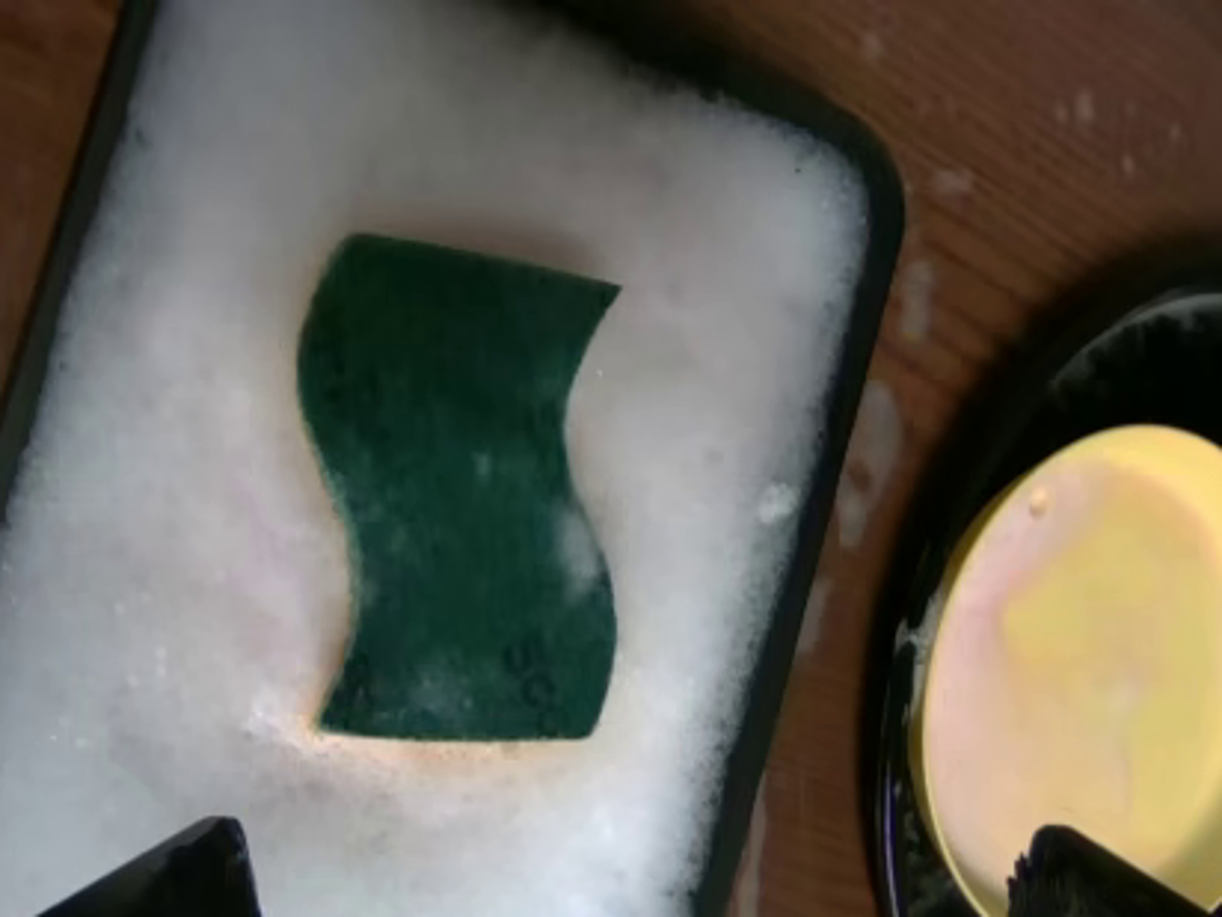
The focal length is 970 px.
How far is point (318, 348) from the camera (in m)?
0.212
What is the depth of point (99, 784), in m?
0.204
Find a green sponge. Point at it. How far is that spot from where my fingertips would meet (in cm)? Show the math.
Where the fingertips would meet: at (627, 877), depth ≈ 9.5 cm
Green sponge: at (458, 491), depth ≈ 22.3 cm
Forward = object depth - fingertip depth = 22.3 - 9.5 = 12.8 cm
Right of the fingertips ≈ -4.0 cm
Down from the fingertips ≈ -4.4 cm
Straight-line distance = √(forward² + right² + down²) = √(12.8² + (-4.0)² + (-4.4)²) = 14.1 cm
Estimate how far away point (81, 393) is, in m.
0.200
